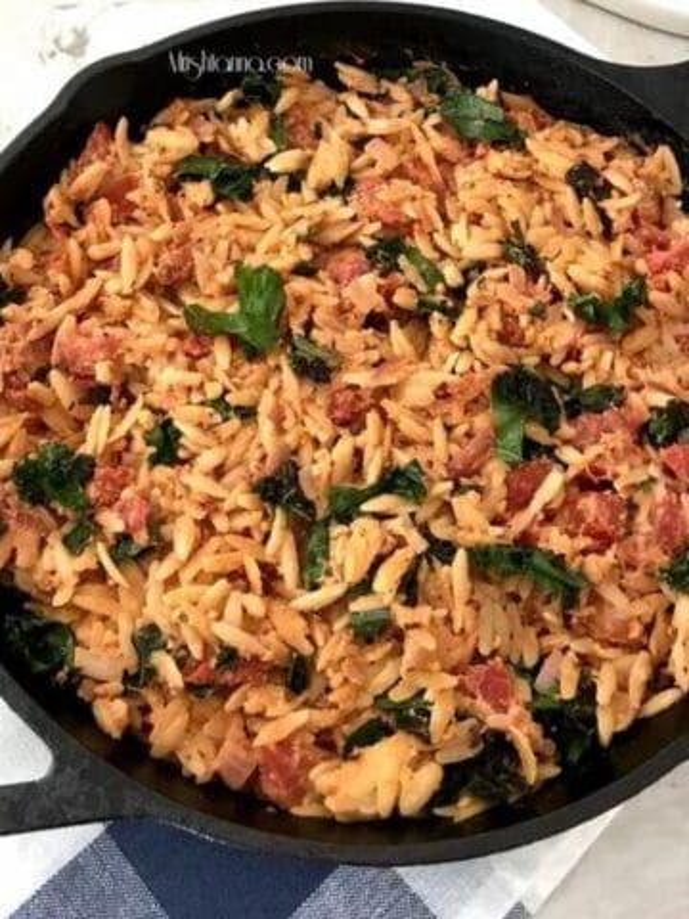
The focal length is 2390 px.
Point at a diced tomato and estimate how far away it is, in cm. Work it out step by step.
Location: (286, 770)
Opposite edges: (274, 801), (299, 741)
Size in pixels = √((299 − 274)² + (801 − 741)²) = 65 px
Real size ≈ 2.1 cm
Distance from the camera = focal length × real size ÷ size in pixels = 2390 × 2.1 ÷ 65 = 77.2 cm
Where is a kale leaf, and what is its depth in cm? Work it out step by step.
Location: (533, 569)
Opposite edges: (467, 550), (584, 586)
Size in pixels = √((584 − 467)² + (586 − 550)²) = 122 px
Real size ≈ 4.0 cm
Distance from the camera = focal length × real size ÷ size in pixels = 2390 × 4.0 ÷ 122 = 78.4 cm
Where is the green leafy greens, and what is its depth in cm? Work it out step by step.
Location: (249, 311)
Opposite edges: (198, 334), (284, 290)
Size in pixels = √((284 − 198)² + (334 − 290)²) = 97 px
Real size ≈ 3.3 cm
Distance from the camera = focal length × real size ÷ size in pixels = 2390 × 3.3 ÷ 97 = 81.3 cm
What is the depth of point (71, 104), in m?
0.848
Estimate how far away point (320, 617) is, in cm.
78.2
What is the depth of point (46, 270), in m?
0.844
